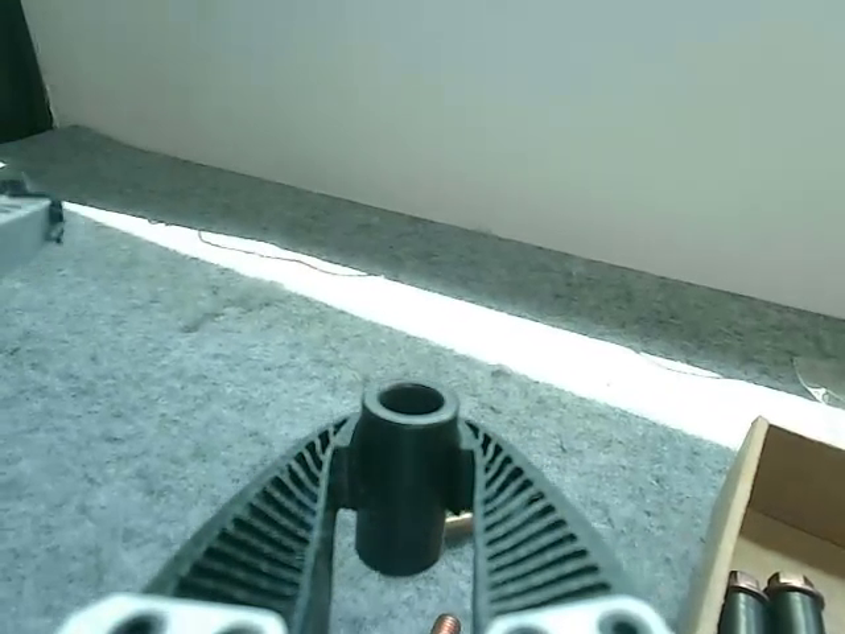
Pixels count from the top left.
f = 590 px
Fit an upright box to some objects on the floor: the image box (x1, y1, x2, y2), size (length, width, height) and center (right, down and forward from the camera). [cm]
- copper bolt: [766, 572, 824, 606], [1.8, 0.8, 2.4], [13.8, 10.6, 22.1] cm

